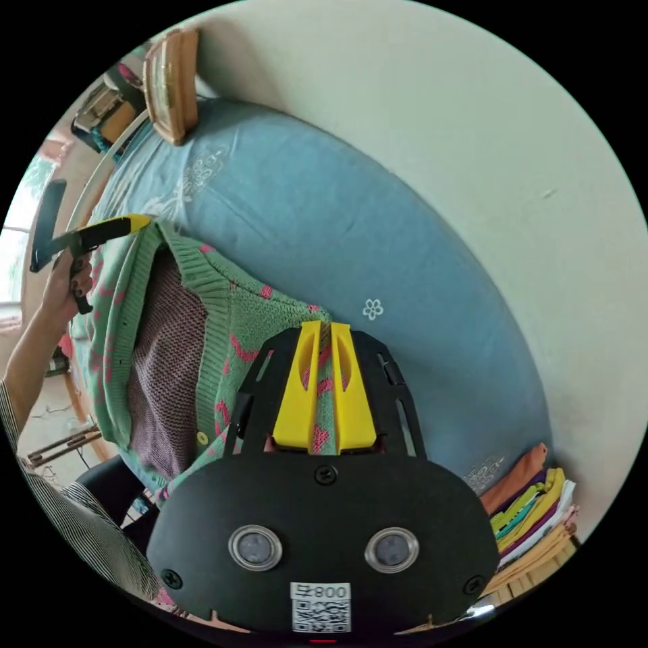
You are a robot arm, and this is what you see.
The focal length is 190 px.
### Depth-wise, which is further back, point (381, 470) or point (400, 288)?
That would be point (400, 288).

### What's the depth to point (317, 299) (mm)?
Looks like 192 millimetres.

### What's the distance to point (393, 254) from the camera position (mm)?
Its depth is about 176 millimetres.

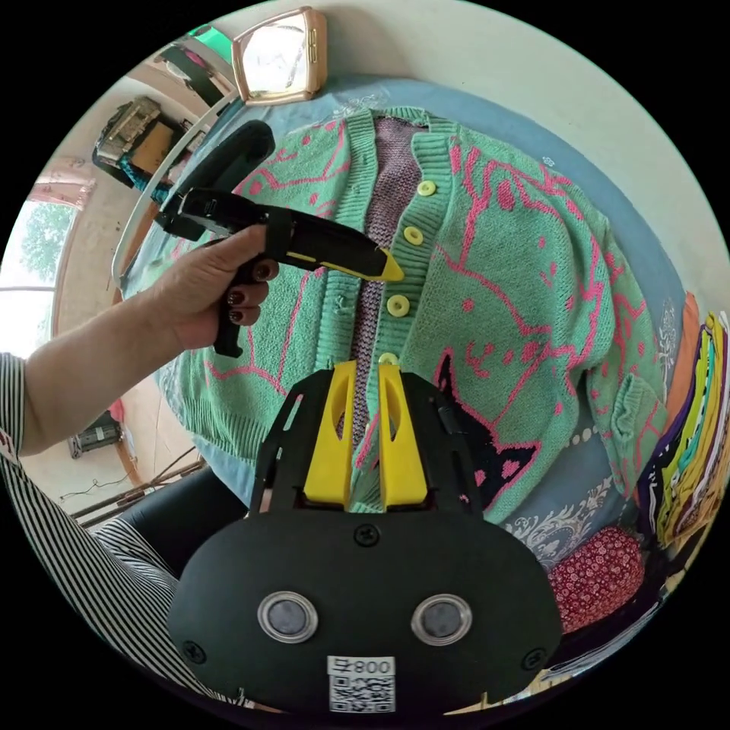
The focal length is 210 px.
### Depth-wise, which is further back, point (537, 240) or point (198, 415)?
That would be point (198, 415).

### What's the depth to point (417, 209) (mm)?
Looks like 195 millimetres.

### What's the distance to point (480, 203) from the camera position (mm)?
Its depth is about 175 millimetres.

